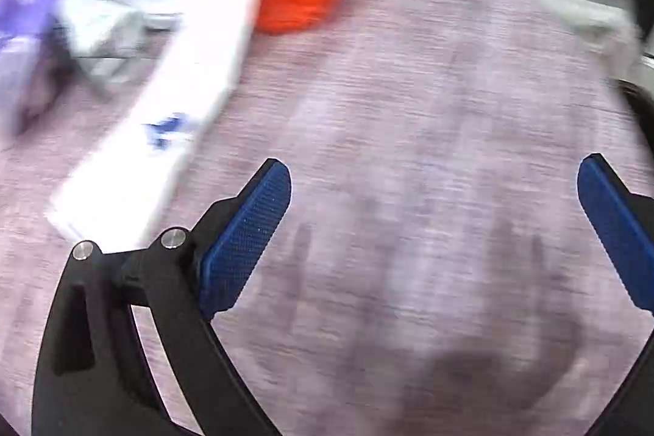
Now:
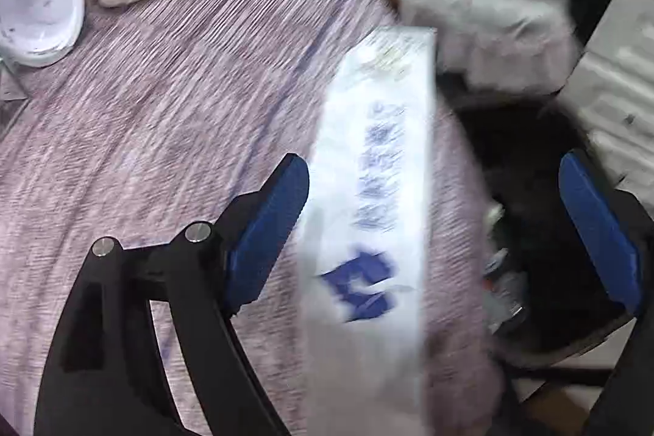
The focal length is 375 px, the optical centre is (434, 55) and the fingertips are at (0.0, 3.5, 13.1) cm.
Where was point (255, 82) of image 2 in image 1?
[439, 43]
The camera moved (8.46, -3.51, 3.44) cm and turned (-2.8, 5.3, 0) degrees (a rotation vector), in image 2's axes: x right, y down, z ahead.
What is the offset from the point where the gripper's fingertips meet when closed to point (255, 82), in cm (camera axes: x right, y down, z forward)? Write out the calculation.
In image 1: (439, 43)
Lens distortion: too large to triangulate
Depth by eye: about 19.7 cm
Right of the camera: about -10.3 cm
Down from the camera: about 1.6 cm
Offset = (right, down, depth) - fingertips = (-10.3, 1.6, 19.7) - (0.0, 3.5, 13.1) = (-10.3, -1.9, 6.6) cm
Between the fingers? no
